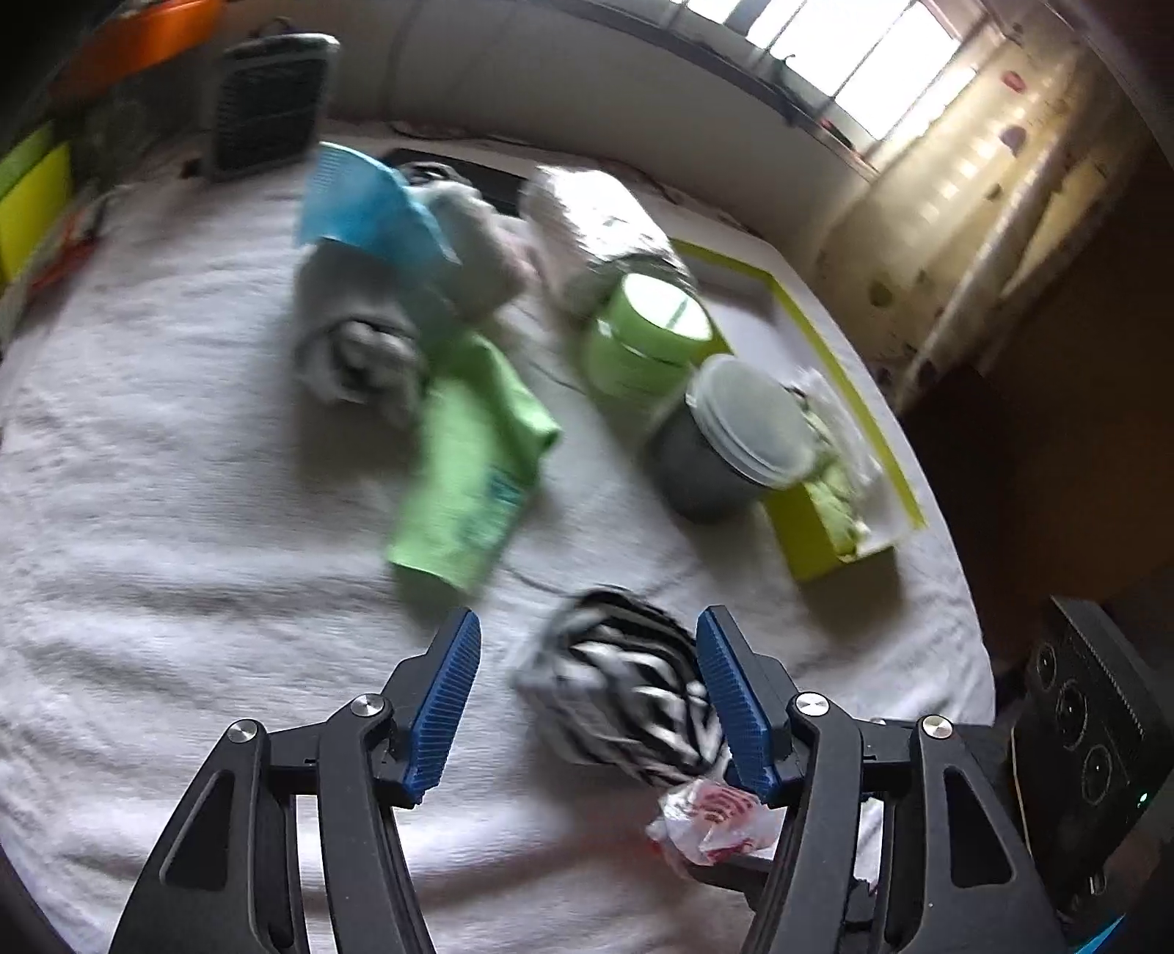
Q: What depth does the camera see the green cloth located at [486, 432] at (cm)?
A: 18.9 centimetres
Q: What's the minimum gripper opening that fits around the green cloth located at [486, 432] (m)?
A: 0.052 metres
